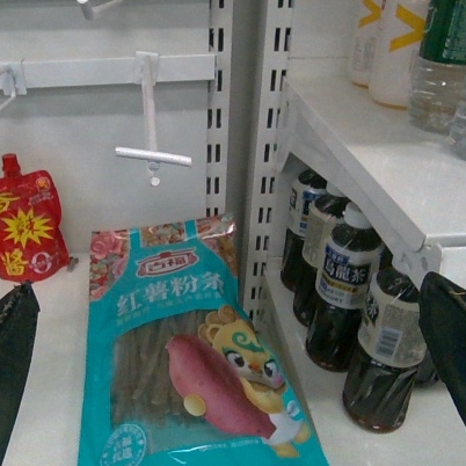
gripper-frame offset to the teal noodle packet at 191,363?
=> Right by 0.3 cm / down by 27.9 cm / forward by 21.7 cm
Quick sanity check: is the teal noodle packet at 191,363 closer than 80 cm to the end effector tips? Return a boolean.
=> True
